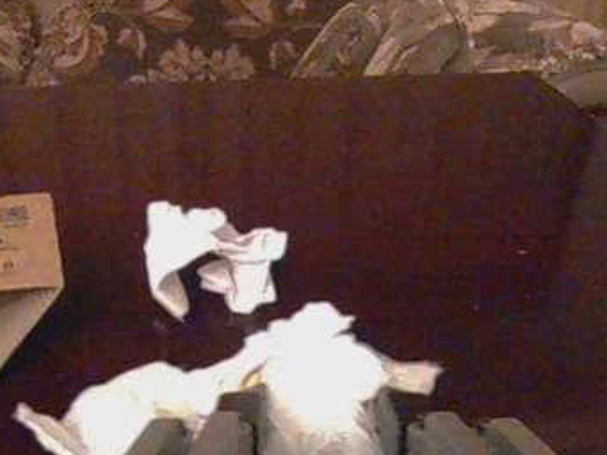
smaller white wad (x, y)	(178, 240)
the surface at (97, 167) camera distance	390 millimeters
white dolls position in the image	Not in the image
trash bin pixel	Not in the image
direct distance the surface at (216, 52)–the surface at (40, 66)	345 millimeters
